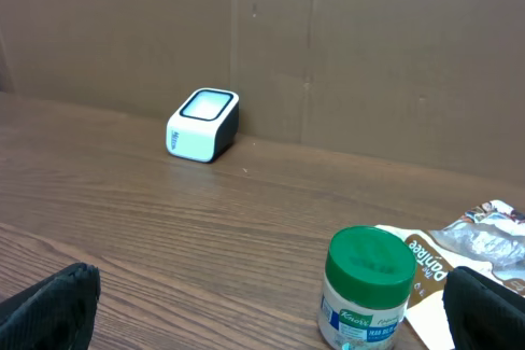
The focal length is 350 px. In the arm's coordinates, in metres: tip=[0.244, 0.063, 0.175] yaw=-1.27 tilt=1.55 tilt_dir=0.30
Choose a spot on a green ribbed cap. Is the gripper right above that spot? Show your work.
Green ribbed cap: pixel (371, 260)
Where the gripper would land: below the picture
Error right in the picture ~ 0.074 m
Error up in the picture ~ 0.128 m
Picture right, in the arm's axes = (cos(yaw), sin(yaw)) = (cos(-1.27), sin(-1.27)) = (0.296, -0.955)
Picture up, in the arm's axes = (-sin(yaw), cos(yaw)) = (0.955, 0.296)
Move = error right * picture right + error up * picture up = 0.074 * (0.296, -0.955) + 0.128 * (0.955, 0.296) = (0.144, -0.033) m
Target = tip + move = (0.244, 0.063) + (0.144, -0.033) = (0.388, 0.030) m
Distance to move = sqrt(0.144**2 + (-0.033)**2) = 0.148 m
Lined up (within 0.02 m)? 0.148 >= 0.02, so no
